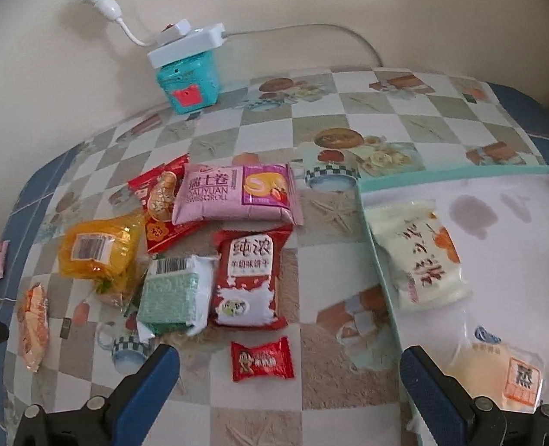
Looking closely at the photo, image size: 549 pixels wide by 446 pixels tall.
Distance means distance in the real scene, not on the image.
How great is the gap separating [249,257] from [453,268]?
14.3 cm

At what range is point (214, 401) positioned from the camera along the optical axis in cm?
15.1

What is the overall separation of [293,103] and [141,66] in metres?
0.285

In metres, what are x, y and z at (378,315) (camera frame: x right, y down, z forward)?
(0.072, 0.062, 0.165)

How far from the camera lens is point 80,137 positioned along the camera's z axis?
463 millimetres

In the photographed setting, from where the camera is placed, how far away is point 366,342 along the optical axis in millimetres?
156

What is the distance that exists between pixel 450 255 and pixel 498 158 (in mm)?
189

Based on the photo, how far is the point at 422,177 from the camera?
0.642 feet

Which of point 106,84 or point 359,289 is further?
point 106,84

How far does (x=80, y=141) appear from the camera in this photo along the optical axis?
47.1 centimetres

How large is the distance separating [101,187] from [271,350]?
0.335 meters

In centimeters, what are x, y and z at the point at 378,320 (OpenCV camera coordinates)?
(7.1, 6.5, 16.3)

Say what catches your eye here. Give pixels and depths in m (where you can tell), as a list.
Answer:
- mint-rimmed tray (373, 240)
- small red candy packet (263, 359): 0.152 m

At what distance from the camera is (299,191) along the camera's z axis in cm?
24.1

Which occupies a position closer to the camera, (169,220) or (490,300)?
(490,300)

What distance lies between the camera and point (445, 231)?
16.8 centimetres

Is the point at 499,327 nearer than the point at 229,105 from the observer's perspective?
Yes

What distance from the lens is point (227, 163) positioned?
11.16 inches
